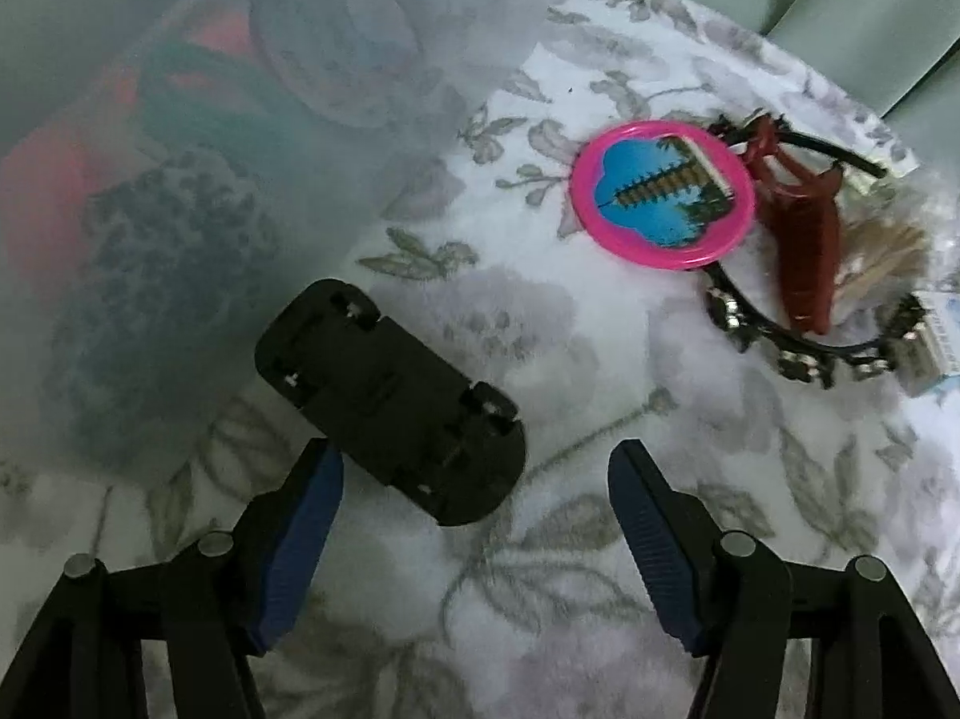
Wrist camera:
Reading the scene left to right like a line of text, which comes first, the black headband or the tape roll?
the tape roll
If a tracker's offset is estimated x minus true x (rightward positive), and it put the estimate on the tape roll when the truth was the black headband, is the offset negative or positive?
negative
If an editor dragged the two together until they overlapped, respecting occlusion by depth, which of the tape roll or the black headband would stay fully visible?
the tape roll
Would the part of the translucent bin at pixel (96, 106) survive a crop that discards the right half of the image?
yes
